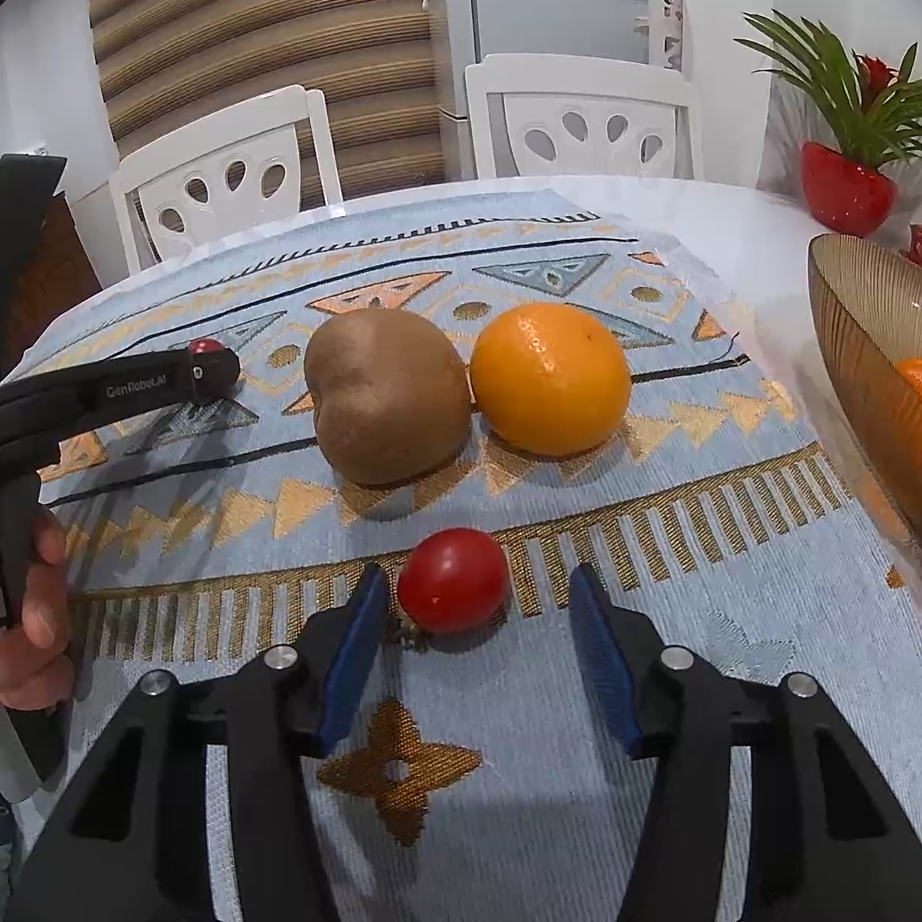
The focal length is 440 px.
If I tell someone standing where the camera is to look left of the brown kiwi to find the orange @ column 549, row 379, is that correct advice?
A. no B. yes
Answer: A.
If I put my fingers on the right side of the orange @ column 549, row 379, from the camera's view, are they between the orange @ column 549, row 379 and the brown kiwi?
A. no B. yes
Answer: A.
